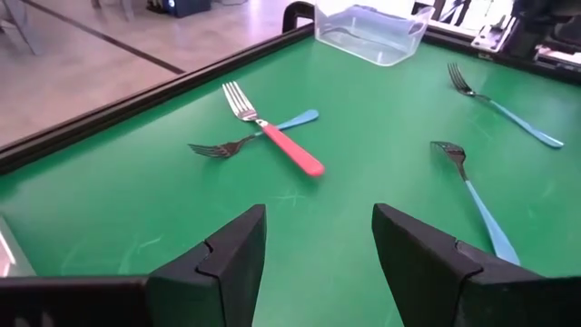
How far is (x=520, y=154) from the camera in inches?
14.34

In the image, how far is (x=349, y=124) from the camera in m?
0.386

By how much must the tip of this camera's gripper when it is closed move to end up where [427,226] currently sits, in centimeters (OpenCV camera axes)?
(2.9, -0.2, -2.5)

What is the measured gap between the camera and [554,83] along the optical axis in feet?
1.711

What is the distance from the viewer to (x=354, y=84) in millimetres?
468

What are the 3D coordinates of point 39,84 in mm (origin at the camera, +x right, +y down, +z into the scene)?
(-1675, -544, 1918)

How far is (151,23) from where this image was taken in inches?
111.10

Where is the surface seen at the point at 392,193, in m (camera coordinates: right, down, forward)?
(0.102, 0.028, 0.302)

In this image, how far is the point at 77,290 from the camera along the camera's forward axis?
35 millimetres

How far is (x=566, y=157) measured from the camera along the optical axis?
1.200 feet

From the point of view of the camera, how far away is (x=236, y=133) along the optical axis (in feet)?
1.169

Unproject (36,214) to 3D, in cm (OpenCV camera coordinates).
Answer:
(-22.6, 4.2, 25.6)

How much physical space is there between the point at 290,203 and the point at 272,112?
15.9cm

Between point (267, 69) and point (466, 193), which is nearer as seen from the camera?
point (466, 193)

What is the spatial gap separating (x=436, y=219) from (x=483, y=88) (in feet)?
1.087

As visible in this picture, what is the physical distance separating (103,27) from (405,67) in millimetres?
3092

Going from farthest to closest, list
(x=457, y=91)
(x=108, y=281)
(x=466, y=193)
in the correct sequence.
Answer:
(x=457, y=91) → (x=466, y=193) → (x=108, y=281)

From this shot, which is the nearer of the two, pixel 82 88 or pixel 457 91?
pixel 457 91

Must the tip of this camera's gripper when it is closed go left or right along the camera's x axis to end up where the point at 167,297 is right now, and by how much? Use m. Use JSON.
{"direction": "left", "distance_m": 0.027}

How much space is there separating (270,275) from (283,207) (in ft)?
0.226

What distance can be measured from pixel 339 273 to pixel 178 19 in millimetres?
3337

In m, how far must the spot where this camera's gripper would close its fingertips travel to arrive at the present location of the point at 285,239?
0.153

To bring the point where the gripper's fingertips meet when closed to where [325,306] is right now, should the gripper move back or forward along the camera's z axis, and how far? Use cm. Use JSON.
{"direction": "forward", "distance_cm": 10.6}

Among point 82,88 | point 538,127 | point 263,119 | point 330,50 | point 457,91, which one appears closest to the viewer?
point 263,119

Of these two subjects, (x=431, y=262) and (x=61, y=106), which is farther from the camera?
(x=61, y=106)

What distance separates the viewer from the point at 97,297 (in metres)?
0.036

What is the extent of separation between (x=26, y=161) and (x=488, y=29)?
2.746 feet
